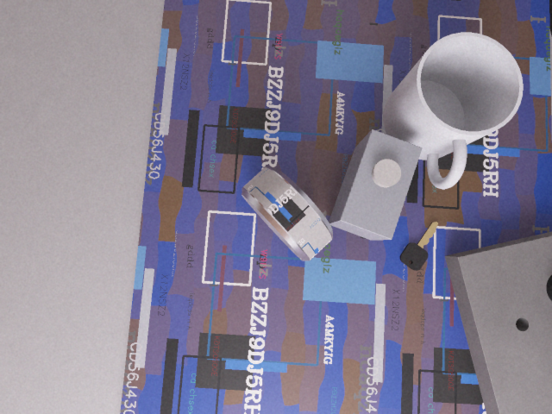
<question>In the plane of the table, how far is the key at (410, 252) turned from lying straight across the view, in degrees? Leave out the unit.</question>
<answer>54</answer>
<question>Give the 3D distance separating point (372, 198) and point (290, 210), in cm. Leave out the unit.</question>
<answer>7.6</answer>
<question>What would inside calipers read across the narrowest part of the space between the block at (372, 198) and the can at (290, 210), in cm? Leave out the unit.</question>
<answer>1.0</answer>
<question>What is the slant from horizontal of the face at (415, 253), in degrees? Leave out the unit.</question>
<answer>0</answer>
